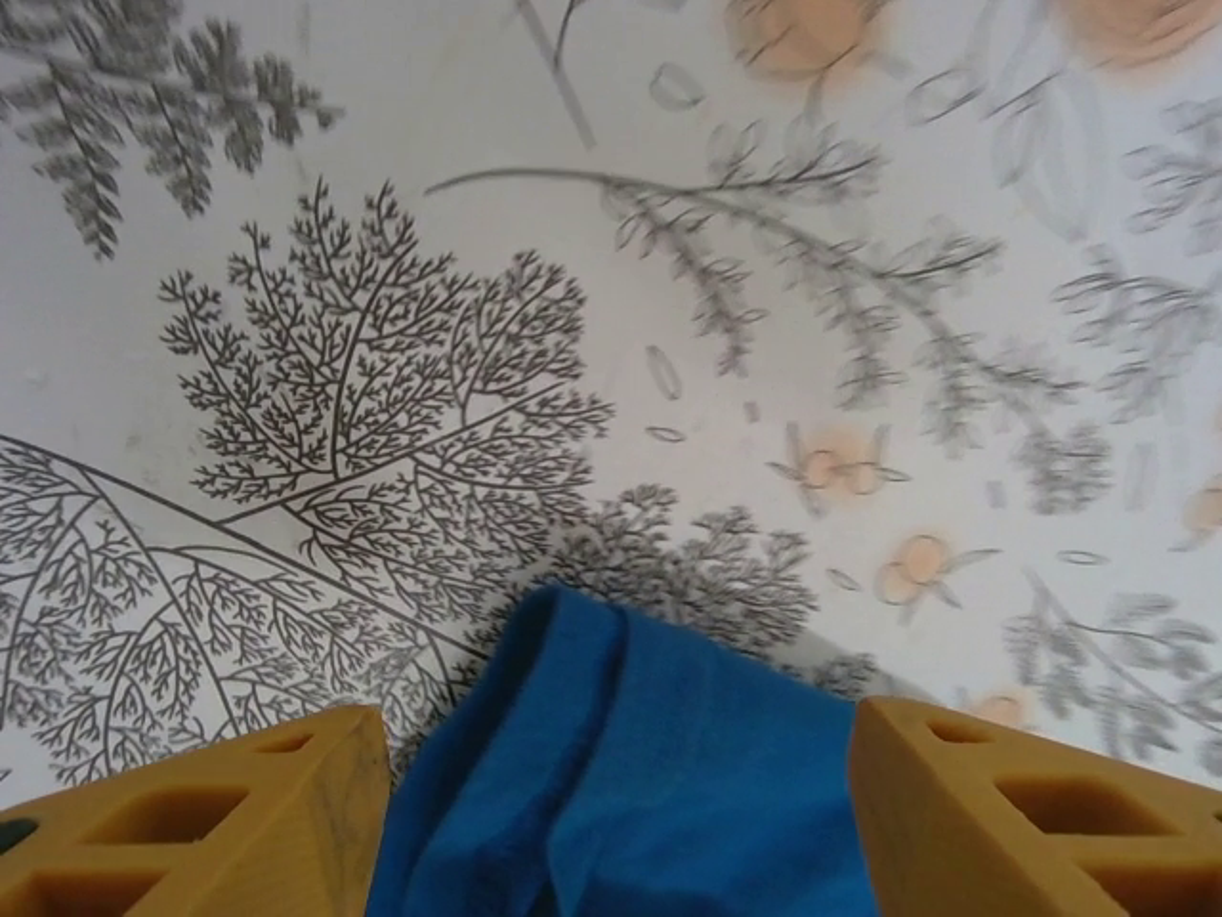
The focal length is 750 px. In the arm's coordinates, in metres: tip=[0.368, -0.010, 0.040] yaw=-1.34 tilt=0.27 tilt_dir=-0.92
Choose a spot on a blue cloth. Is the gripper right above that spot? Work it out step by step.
Blue cloth: at (625, 768)
Spot straight below the gripper: (583, 649)
Offset right in the image ≈ 0.005 m
Offset up in the image ≈ -0.021 m
Image right, in the arm's axes = (cos(yaw), sin(yaw)) = (cos(-1.34), sin(-1.34)) = (0.229, -0.973)
Image up, in the arm's axes = (-sin(yaw), cos(yaw)) = (0.973, 0.229)
Move = offset right × image right + offset up × image up = 0.005 × (0.229, -0.973) + (-0.021) × (0.973, 0.229) = (-0.019, -0.010) m
Target = tip + move = (0.368, -0.010) + (-0.019, -0.010) = (0.349, -0.020) m
Length of the move = √((-0.019)² + (-0.010)²) = 0.021 m
Lined up (within 0.02 m)? 0.021 ≥ 0.02, so no
